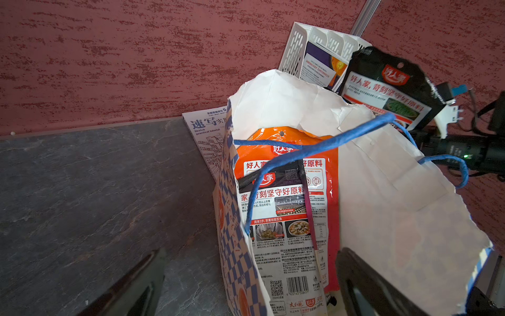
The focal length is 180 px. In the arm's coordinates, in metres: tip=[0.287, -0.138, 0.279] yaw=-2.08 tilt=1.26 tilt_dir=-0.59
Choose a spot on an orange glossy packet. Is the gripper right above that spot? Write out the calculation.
Orange glossy packet: pixel (321, 163)
Going straight down, the gripper lands at: (210, 314)
Offset right in the picture ≈ 0.160 m
Offset up in the picture ≈ 0.188 m
Picture right, in the arm's axes = (cos(yaw), sin(yaw)) = (cos(-2.08), sin(-2.08)) = (-0.487, -0.873)
Picture up, in the arm's axes = (-sin(yaw), cos(yaw)) = (0.873, -0.487)
Move = offset right × picture right + offset up × picture up = 0.160 × (-0.487, -0.873) + 0.188 × (0.873, -0.487) = (0.086, -0.231) m
Target = tip + move = (0.287, -0.138) + (0.086, -0.231) = (0.373, -0.369) m
Length of the move = √(0.086² + (-0.231)²) = 0.246 m
Lined up (within 0.02 m)? 0.246 ≥ 0.02, so no
